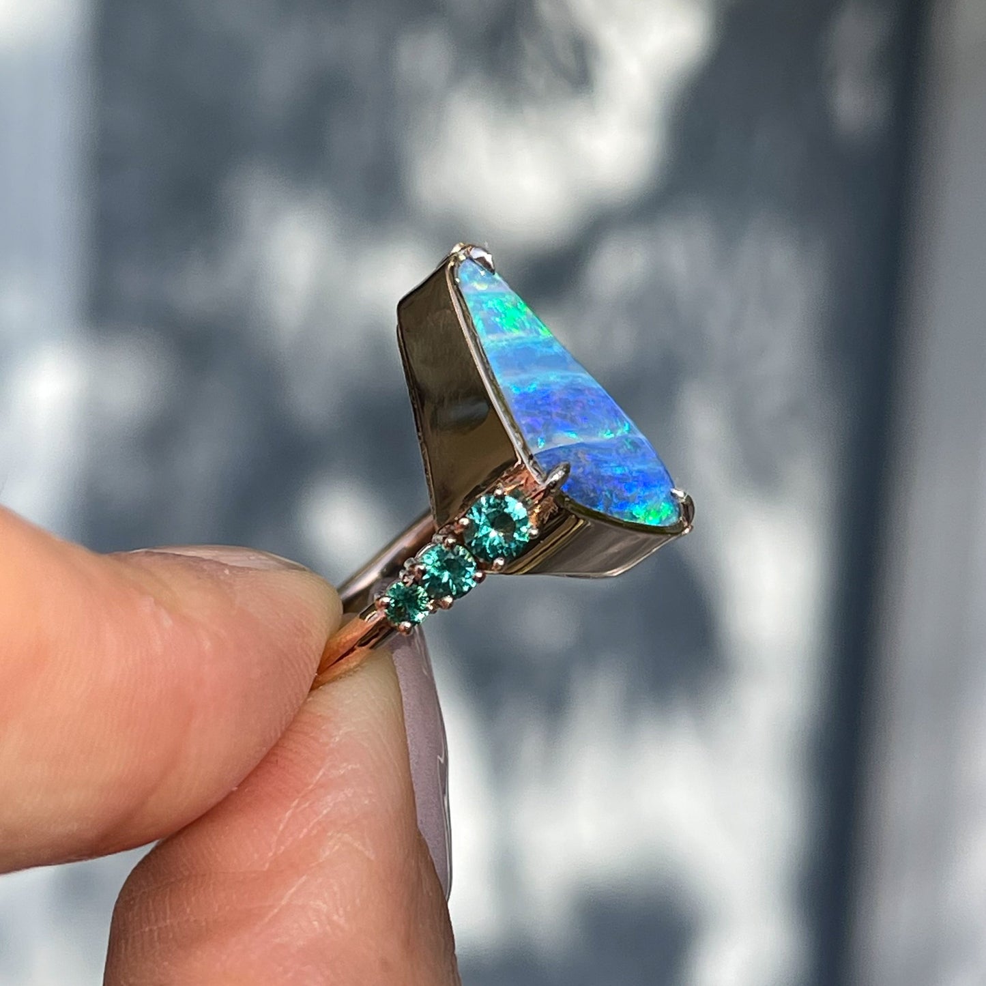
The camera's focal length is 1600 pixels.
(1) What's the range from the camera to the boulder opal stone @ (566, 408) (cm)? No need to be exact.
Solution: 8 centimeters
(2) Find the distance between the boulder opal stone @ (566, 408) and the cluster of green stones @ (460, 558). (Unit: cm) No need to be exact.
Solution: 1 centimeter
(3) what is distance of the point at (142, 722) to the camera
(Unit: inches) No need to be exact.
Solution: 3 inches
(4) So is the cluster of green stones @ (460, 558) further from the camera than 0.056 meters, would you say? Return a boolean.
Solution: True
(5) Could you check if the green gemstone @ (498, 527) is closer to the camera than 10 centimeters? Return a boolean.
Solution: True
